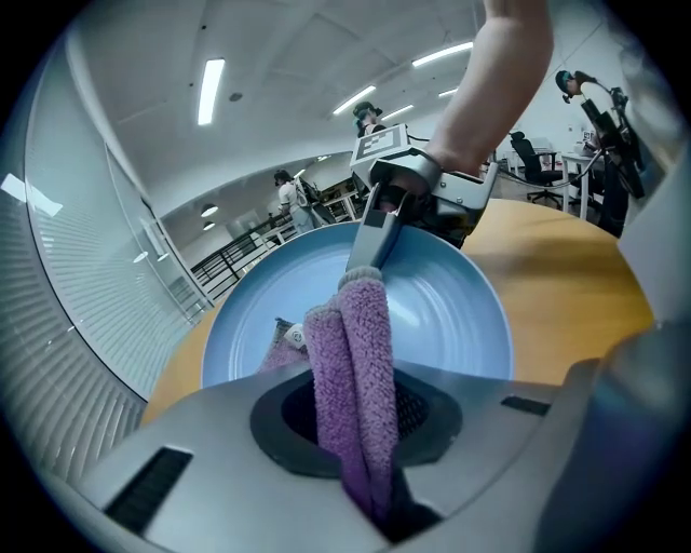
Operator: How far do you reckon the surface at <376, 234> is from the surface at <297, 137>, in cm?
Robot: Approximately 528.2 cm.
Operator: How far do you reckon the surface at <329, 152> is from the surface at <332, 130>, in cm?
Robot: Approximately 91.5 cm.
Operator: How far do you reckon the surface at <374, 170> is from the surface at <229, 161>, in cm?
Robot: Approximately 426.6 cm.
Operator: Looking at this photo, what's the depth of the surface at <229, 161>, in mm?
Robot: Approximately 2612 mm.
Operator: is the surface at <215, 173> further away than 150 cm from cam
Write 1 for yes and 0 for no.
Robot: 1
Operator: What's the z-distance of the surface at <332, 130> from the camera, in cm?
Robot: Approximately 431.9 cm.
